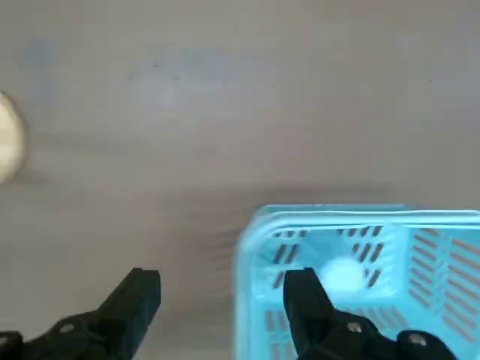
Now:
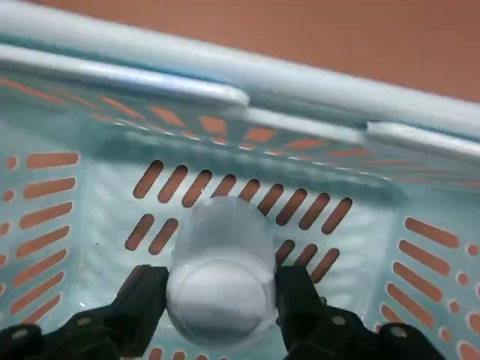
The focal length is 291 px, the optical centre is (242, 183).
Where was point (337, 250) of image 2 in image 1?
[382, 243]
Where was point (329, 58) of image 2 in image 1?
[361, 149]
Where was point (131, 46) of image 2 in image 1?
[340, 221]
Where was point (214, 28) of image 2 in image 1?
[302, 147]
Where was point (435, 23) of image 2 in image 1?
[412, 121]
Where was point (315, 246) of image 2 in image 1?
[369, 243]
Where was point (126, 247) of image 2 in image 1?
[274, 263]
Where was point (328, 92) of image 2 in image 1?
[387, 221]
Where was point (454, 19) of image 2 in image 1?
[422, 117]
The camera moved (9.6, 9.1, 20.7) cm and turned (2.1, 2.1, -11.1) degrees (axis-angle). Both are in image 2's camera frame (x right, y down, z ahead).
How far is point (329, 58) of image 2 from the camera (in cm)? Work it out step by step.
Same point in image 1: (361, 149)
Lens distortion: small
With the camera's turn undone = (361, 149) rotated by (-2.1, -2.1, 11.1) degrees = (352, 182)
Disparity in y = 182 - 58 = 124 px
Pixels from centre = 182 - 183 = -1 px
Depth = (focal length * move down - pixels from centre * move ahead) / disparity = (291 * 9.1 - (-1) * 20.7) / 124 = (2648.1 - (-20.7)) / 124 = 2668.8 / 124 = 21.5 cm
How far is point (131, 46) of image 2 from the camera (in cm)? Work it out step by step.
Same point in image 1: (340, 221)
Lens distortion: small
With the camera's turn undone = (340, 221) rotated by (-2.1, -2.1, 11.1) degrees = (319, 248)
Disparity in y = 248 - 46 = 202 px
Pixels from centre = 248 - 183 = 65 px
Depth = (focal length * move down - pixels from centre * move ahead) / disparity = (291 * 9.1 - 65 * 20.7) / 202 = (2648.1 - 1345.5) / 202 = 1302.6 / 202 = 6.4 cm
